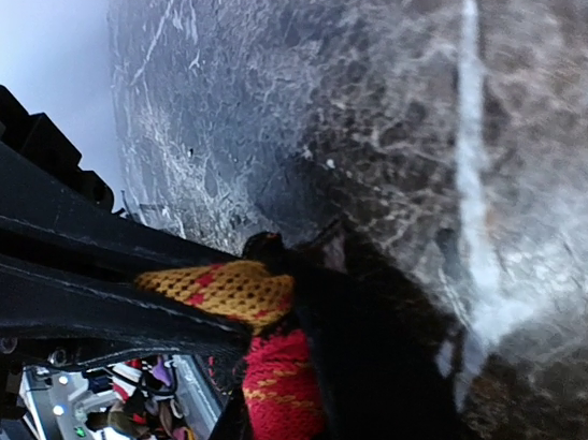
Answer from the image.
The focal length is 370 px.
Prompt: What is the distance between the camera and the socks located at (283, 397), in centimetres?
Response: 6.2 centimetres

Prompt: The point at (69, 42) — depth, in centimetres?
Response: 50.7 centimetres

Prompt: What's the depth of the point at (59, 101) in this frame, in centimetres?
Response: 53.2 centimetres

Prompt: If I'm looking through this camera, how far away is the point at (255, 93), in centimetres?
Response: 10.0 centimetres

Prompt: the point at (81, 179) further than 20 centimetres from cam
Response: No

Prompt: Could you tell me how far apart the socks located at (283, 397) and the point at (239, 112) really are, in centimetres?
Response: 8.5 centimetres

